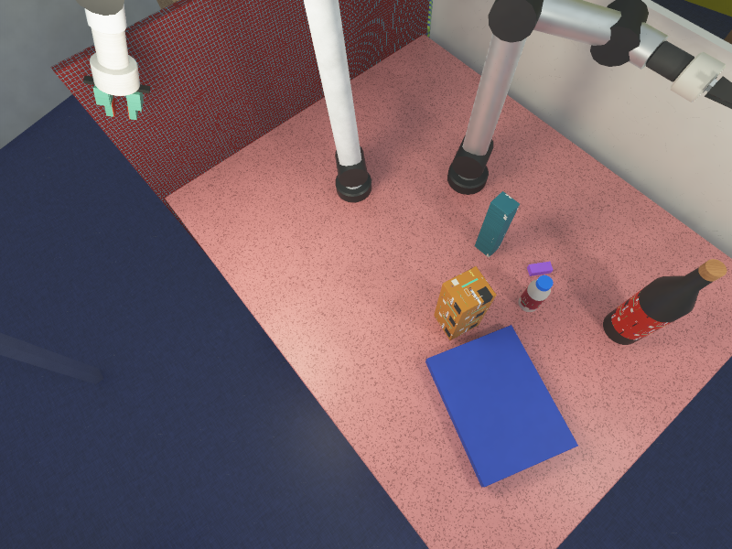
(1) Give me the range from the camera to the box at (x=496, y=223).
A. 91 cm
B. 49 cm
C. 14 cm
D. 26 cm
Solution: A
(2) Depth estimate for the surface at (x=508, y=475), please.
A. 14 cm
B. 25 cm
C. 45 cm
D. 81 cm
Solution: D
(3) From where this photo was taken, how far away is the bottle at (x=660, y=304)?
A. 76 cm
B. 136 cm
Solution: A
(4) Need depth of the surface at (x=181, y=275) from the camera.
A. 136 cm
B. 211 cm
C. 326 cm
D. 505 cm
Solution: B
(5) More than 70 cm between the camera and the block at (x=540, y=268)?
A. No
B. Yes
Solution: B
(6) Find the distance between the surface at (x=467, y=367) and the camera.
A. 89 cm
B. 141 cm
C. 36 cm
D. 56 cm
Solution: A
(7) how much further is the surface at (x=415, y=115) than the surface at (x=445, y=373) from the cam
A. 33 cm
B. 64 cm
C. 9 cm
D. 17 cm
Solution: A
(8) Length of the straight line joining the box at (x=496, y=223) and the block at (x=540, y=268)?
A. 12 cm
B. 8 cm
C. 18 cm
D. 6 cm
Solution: C
